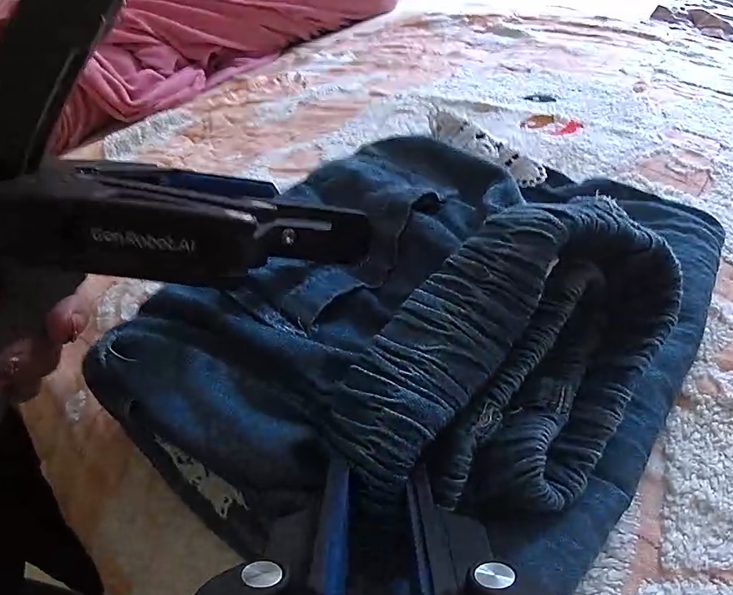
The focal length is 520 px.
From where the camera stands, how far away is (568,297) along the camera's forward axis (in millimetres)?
135

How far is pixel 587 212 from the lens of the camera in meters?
0.139

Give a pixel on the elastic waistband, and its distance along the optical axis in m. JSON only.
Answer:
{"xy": [463, 319], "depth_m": 0.127}

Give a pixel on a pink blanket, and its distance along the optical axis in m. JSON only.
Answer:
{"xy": [212, 0], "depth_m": 0.751}

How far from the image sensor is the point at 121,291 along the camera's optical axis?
0.906 feet

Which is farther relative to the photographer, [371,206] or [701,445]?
[371,206]

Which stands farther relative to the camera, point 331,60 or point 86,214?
point 331,60

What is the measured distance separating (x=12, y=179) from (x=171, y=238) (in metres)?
0.054

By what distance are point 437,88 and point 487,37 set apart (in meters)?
0.254

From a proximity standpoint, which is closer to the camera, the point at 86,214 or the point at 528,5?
the point at 86,214

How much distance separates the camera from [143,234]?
11.8 cm

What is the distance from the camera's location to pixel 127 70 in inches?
27.57

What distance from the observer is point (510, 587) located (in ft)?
0.223

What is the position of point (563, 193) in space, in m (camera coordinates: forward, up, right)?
(0.225, 0.051, 0.092)

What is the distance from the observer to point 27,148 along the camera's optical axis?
0.385 ft

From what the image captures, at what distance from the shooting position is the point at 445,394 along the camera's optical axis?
117mm

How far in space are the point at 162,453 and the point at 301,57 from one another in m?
0.739

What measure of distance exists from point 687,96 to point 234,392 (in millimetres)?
470

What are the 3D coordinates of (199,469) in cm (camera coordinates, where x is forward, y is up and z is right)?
(15.3, -5.5, -5.4)
